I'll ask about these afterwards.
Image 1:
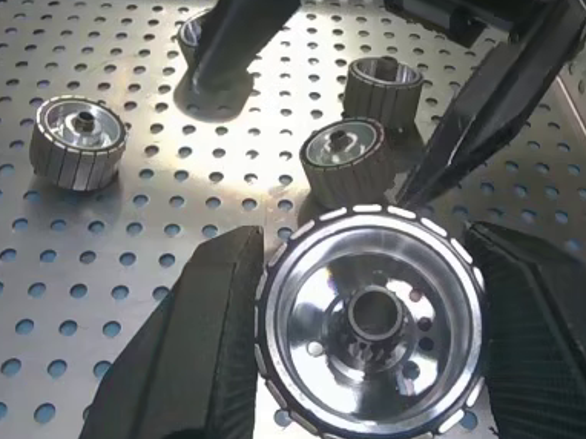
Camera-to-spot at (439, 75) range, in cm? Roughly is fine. 31 cm.
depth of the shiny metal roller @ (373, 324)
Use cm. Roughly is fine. 9 cm.
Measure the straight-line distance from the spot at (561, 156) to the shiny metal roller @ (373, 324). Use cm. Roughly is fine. 22 cm.
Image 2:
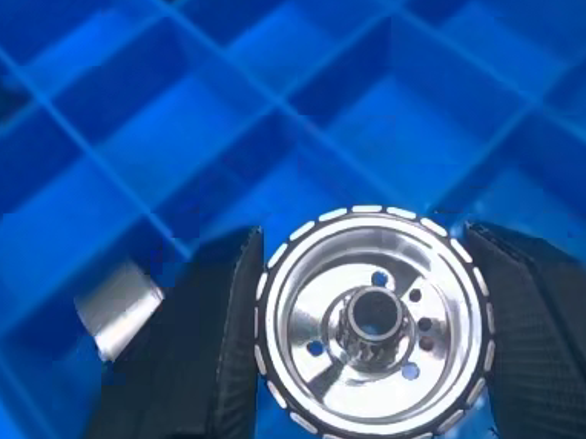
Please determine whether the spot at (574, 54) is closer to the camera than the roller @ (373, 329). No.
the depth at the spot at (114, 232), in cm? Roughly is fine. 17 cm.
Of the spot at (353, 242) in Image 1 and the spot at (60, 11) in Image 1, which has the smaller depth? The spot at (353, 242) in Image 1.
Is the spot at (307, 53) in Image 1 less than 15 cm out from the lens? No.
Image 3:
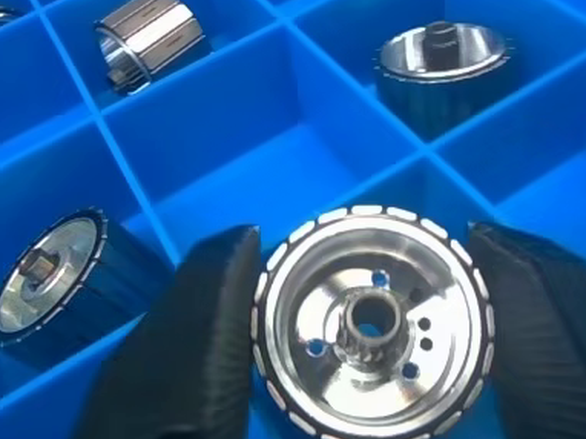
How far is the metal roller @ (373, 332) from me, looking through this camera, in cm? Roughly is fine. 10 cm.
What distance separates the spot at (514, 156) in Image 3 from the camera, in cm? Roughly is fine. 14 cm.
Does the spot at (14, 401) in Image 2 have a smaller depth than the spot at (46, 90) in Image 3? Yes.
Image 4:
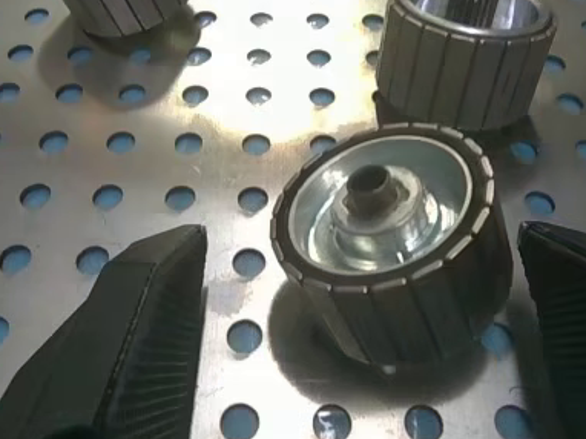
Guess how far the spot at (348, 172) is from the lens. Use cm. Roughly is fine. 10 cm.
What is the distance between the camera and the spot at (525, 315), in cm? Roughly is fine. 11 cm.
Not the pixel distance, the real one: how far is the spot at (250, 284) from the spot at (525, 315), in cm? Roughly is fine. 5 cm.
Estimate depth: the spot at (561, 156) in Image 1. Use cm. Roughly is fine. 28 cm.
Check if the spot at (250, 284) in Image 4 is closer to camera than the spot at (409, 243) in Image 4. No.
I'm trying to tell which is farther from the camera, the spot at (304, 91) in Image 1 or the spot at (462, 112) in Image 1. The spot at (304, 91) in Image 1.
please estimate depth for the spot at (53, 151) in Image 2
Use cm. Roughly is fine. 20 cm.
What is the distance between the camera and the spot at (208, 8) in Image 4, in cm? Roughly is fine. 16 cm.
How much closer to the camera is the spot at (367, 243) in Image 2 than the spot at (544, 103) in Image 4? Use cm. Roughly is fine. 4 cm.
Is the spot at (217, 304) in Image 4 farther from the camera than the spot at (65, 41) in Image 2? No.
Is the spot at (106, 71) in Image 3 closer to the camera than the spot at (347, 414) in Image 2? No.
